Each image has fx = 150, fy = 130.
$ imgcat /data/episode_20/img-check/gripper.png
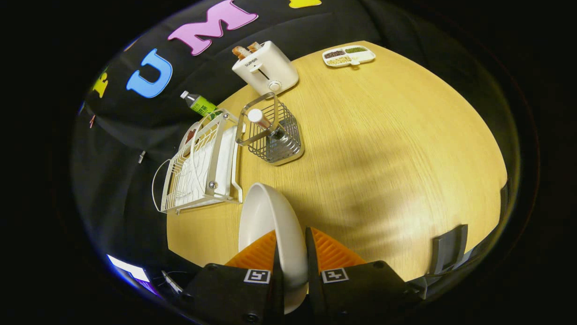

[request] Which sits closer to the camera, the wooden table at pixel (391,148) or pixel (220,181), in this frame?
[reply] The wooden table at pixel (391,148)
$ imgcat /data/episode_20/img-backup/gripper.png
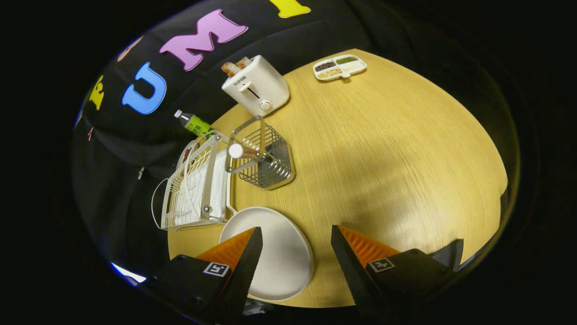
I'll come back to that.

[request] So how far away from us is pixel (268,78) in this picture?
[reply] Around 30.9 centimeters
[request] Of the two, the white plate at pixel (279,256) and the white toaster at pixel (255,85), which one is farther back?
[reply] The white toaster
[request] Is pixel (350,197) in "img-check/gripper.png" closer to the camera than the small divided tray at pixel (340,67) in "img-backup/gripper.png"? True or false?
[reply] True
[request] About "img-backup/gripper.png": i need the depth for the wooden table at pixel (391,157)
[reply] Around 17.9 centimeters
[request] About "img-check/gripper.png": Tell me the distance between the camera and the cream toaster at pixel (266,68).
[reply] Around 29.5 centimeters
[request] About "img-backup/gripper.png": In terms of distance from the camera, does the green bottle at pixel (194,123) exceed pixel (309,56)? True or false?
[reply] False
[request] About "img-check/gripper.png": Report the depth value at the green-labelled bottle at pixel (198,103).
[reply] Around 41.3 centimeters
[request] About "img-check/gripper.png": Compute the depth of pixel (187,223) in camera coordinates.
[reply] Around 38.9 centimeters
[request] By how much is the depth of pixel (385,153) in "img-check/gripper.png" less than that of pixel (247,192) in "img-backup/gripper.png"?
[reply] 11.8 centimeters
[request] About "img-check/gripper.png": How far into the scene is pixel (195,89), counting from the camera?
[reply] Around 58.0 centimeters
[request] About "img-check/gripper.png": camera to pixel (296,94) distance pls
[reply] Around 34.6 centimeters
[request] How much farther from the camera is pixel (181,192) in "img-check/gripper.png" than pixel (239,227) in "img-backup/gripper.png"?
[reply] 21.7 centimeters
